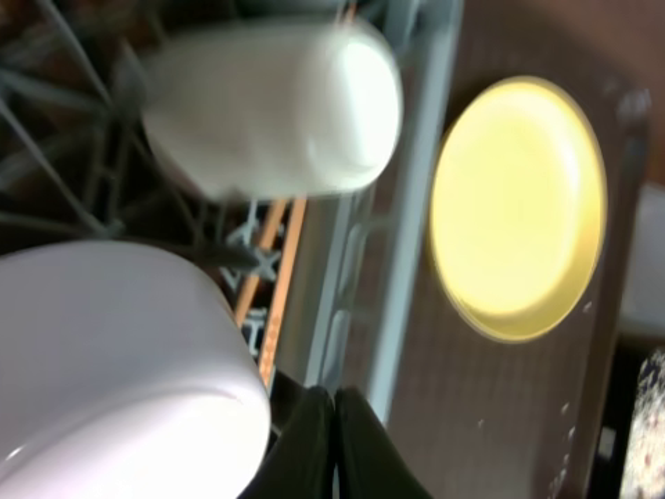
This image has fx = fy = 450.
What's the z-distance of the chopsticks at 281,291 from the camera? Approximately 23.7 centimeters.
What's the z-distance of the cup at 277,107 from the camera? Approximately 15.1 centimeters.
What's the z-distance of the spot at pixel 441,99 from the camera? Approximately 18.4 centimeters.
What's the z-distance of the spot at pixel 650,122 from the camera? Approximately 42.2 centimeters.
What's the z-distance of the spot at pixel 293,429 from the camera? Approximately 7.3 centimeters.
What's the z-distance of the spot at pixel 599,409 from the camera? Approximately 40.5 centimeters.
